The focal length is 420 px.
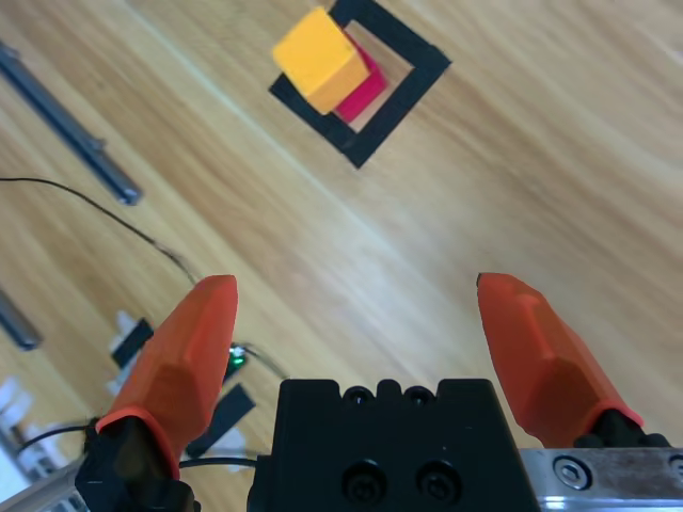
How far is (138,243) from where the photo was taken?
380 mm

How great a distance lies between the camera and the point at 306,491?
2.48 inches

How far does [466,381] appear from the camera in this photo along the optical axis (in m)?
0.081

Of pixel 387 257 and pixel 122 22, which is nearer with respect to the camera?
pixel 387 257

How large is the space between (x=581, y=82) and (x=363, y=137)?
6.04 inches

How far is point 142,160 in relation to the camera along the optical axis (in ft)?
1.229

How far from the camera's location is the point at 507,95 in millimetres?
293

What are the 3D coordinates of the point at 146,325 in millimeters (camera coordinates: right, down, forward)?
(-179, 56, 382)

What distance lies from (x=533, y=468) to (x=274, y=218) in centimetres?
29.5

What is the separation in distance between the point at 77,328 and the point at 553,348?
0.435m

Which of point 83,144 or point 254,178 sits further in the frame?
point 83,144

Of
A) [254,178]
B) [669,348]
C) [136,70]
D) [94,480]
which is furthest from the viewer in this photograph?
[136,70]

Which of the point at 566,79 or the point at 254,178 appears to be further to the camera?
the point at 254,178

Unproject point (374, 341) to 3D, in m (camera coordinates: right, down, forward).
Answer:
(0.026, 0.060, 0.328)

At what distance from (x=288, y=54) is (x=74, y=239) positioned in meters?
0.289

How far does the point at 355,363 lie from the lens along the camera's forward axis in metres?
0.333

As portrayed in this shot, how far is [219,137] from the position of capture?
354mm

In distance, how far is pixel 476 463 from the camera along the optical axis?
0.219ft

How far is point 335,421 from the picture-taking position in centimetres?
7.4

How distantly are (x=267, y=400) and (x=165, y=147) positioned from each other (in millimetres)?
238

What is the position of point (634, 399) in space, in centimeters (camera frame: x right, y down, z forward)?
(20.1, 9.2, 28.4)

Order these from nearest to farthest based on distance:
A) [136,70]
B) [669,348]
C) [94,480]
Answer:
[94,480] → [669,348] → [136,70]

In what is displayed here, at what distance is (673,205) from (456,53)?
179mm
